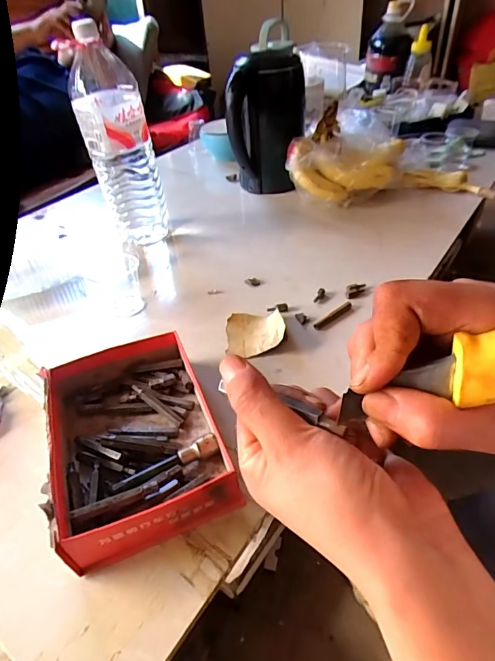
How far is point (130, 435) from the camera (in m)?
0.392
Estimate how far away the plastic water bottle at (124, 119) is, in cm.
69.9
